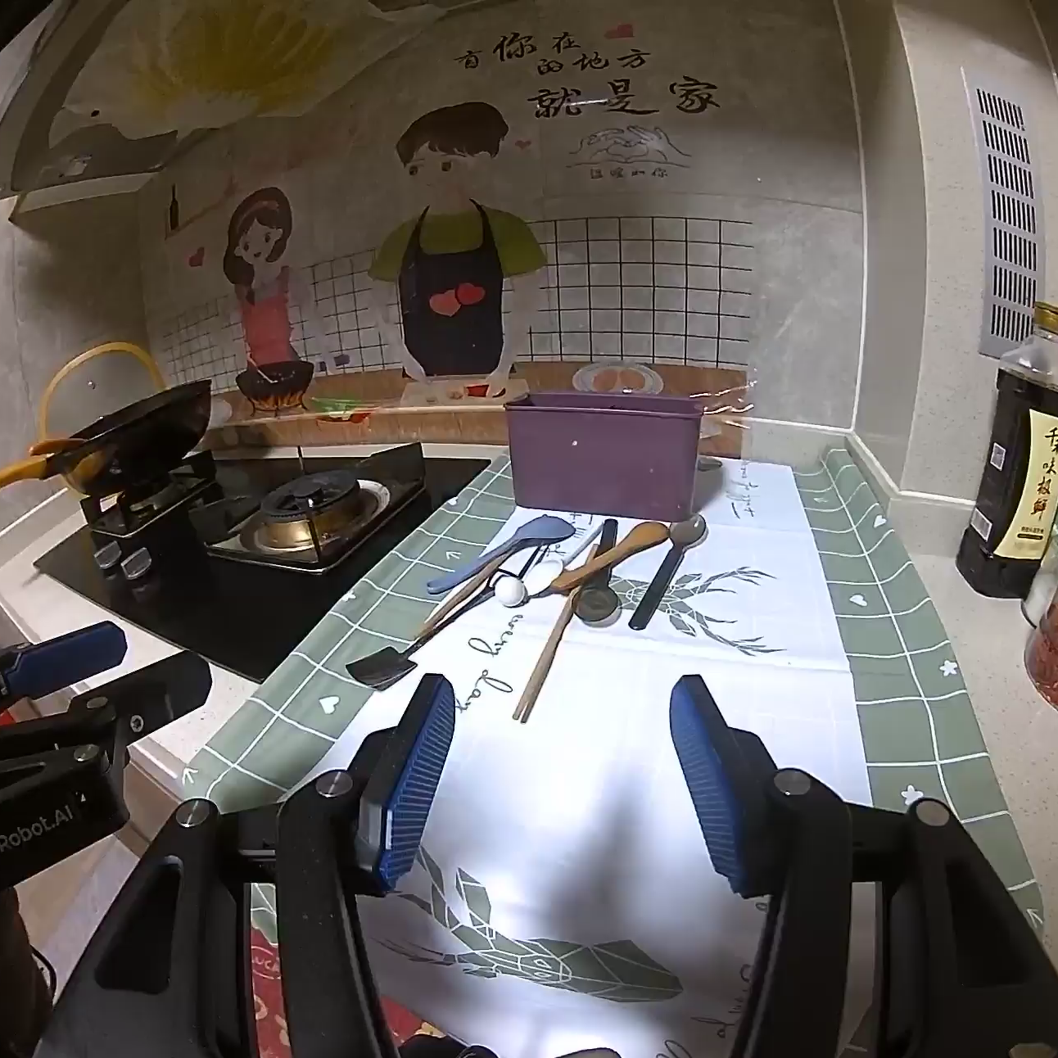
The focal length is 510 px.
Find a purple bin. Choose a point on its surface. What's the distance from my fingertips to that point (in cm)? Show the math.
Where the fingertips would meet: pixel (566, 695), depth ≈ 12.9 cm
Purple bin: pixel (589, 452), depth ≈ 47.0 cm
Forward = object depth - fingertip depth = 47.0 - 12.9 = 34.1 cm
Right of the fingertips ≈ 2.4 cm
Down from the fingertips ≈ -13.4 cm
Distance = √(forward² + right² + down²) = √(34.1² + 2.4² + (-13.4)²) = 36.7 cm
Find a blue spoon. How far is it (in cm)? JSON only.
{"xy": [544, 530], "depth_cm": 45.7}
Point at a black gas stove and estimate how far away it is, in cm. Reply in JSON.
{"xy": [229, 556], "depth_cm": 45.5}
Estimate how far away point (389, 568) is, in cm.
42.0
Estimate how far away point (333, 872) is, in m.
0.06
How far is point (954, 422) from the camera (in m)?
0.35
